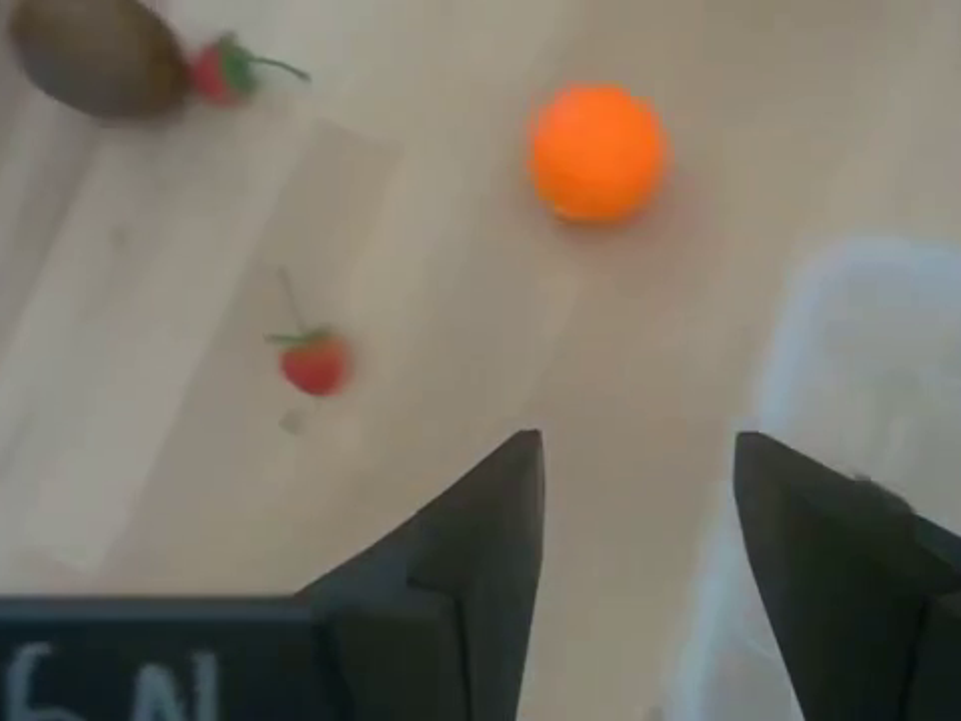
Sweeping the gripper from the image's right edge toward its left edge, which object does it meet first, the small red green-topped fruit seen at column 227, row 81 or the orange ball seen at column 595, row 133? the orange ball
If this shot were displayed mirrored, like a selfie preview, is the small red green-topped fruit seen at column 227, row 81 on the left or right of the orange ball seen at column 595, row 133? right
